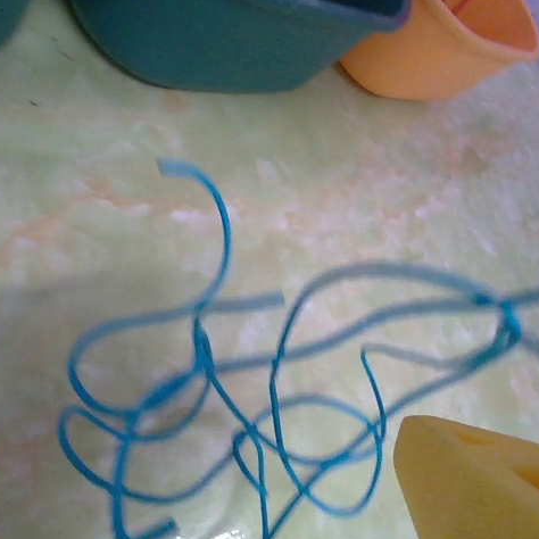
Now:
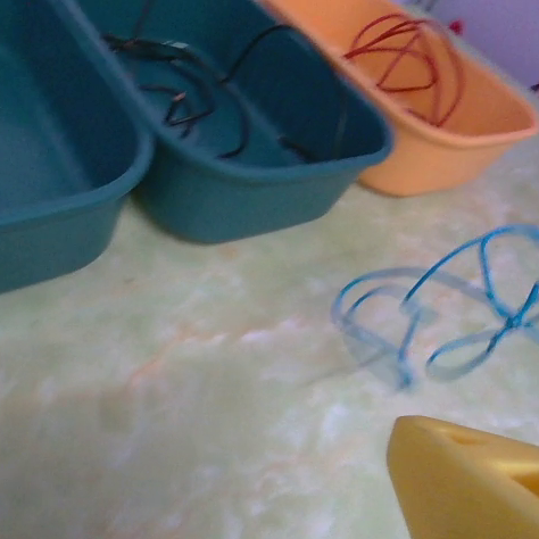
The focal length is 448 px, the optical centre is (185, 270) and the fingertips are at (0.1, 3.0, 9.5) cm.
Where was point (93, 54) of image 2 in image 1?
out of view
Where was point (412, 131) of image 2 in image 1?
[431, 4]
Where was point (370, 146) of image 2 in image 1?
[384, 2]
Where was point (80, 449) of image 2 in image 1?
out of view
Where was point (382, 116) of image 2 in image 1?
out of view
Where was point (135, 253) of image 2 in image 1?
[47, 66]
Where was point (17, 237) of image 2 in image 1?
out of view
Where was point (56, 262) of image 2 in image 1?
out of view
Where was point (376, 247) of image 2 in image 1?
[340, 144]
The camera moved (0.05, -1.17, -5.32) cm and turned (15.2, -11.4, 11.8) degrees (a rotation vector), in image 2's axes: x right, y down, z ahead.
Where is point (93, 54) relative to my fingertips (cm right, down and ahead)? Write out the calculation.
In image 1: out of view, so can't triangulate
Depth ≈ 23.3 cm
Right of the camera = (x - centre x) × depth / focal length = (93 - 185) × 23.3 / 448 = -4.8 cm
Down from the camera = (y - centre y) × depth / focal length = (54 - 270) × 23.3 / 448 = -11.2 cm
From the fingertips = (right, down, depth) - fingertips = (-4.8, -11.2, 23.3) - (0.1, 3.0, 9.5) = (-4.9, -14.2, 13.8) cm
Between the fingers? no
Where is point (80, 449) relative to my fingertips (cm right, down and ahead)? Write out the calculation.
In image 1: out of view, so can't triangulate
Depth ≈ 17.7 cm
Right of the camera = (x - centre x) × depth / focal length = (80 - 185) × 17.7 / 448 = -4.1 cm
Down from the camera = (y - centre y) × depth / focal length = (449 - 270) × 17.7 / 448 = 7.1 cm
From the fingertips = (right, down, depth) - fingertips = (-4.1, 7.1, 17.7) - (0.1, 3.0, 9.5) = (-4.2, 4.1, 8.2) cm
Between the fingers? no
